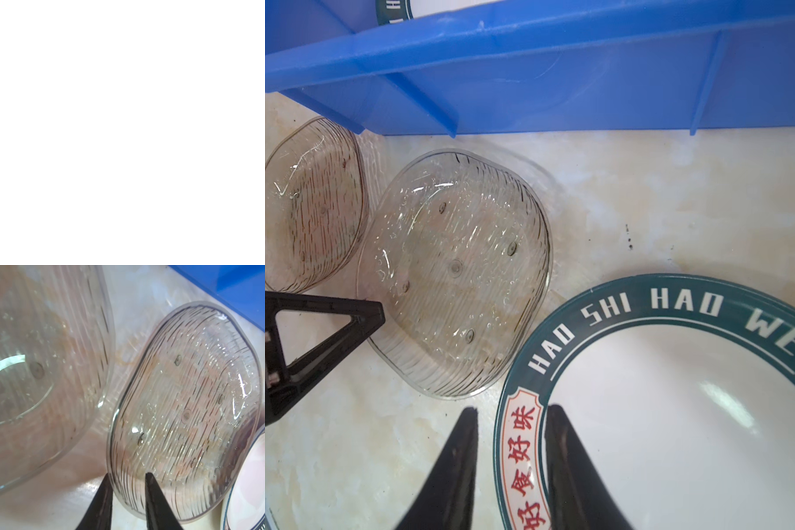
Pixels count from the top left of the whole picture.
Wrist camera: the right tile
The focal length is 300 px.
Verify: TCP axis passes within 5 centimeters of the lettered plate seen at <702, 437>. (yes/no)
no
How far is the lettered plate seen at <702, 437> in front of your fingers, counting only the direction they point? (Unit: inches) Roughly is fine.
1
